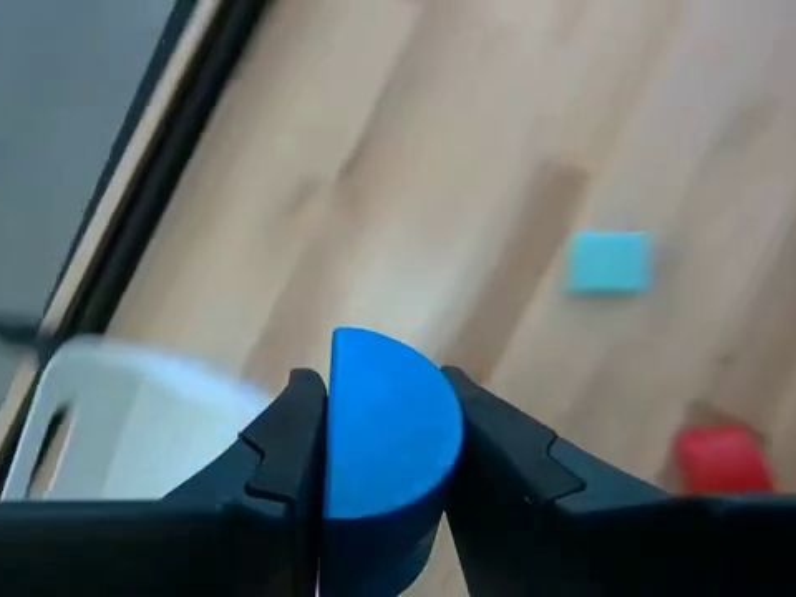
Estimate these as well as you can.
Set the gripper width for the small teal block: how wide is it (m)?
0.039 m
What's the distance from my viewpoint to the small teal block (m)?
0.272 m
